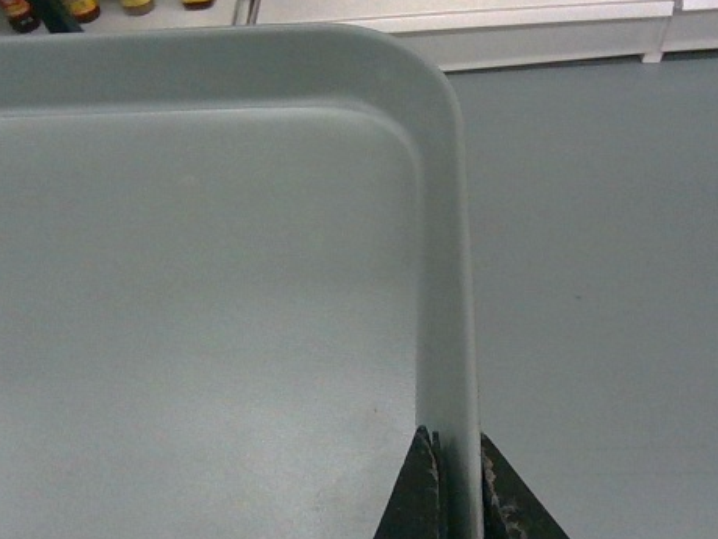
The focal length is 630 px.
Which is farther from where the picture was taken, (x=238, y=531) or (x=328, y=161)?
(x=328, y=161)

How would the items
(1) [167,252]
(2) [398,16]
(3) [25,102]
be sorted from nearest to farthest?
1. (1) [167,252]
2. (3) [25,102]
3. (2) [398,16]

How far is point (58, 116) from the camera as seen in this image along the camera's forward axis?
154 mm

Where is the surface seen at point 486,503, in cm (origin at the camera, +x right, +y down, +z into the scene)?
(1.6, 3.0, 7.6)

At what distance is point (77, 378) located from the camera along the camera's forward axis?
0.116 meters

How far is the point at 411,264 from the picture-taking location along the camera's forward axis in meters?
0.123

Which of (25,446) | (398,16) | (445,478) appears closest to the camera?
(445,478)

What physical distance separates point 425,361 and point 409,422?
11 millimetres

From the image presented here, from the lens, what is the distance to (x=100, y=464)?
106mm

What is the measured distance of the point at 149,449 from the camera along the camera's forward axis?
0.352ft

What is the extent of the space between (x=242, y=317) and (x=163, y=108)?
0.200ft

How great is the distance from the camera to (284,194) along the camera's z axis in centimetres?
13.5

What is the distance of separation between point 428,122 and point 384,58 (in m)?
0.017

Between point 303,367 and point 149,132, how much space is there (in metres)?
0.072

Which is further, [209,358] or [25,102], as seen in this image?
[25,102]

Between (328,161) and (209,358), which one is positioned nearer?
(209,358)

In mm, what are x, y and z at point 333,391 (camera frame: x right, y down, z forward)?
(-5, 22, 110)

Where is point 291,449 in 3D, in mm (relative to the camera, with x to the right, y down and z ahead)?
(-12, 31, 105)

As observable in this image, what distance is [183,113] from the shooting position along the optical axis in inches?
5.91

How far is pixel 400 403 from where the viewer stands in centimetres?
10.6

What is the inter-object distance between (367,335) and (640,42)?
58.10 inches

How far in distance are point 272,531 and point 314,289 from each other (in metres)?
0.046

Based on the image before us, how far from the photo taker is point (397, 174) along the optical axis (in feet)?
0.446
